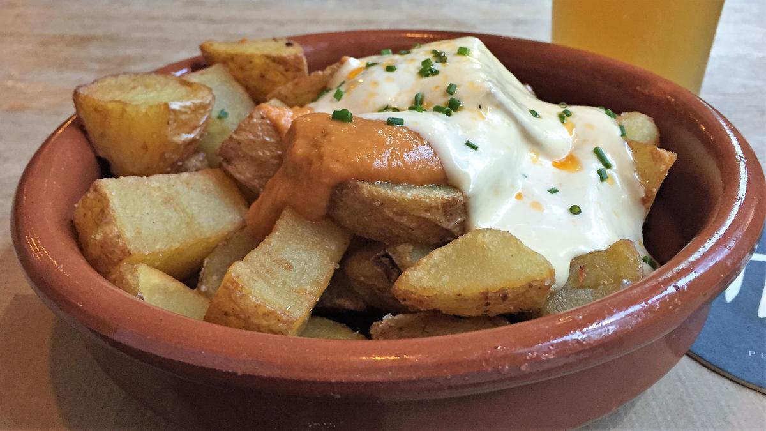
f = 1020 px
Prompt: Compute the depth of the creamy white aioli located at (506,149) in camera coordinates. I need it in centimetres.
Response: 22.6 cm

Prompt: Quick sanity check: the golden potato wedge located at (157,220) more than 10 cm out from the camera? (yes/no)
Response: yes

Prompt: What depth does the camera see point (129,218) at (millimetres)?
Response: 220 mm

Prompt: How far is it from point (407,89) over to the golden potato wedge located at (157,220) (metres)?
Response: 0.066 m

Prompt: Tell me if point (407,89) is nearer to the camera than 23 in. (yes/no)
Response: yes

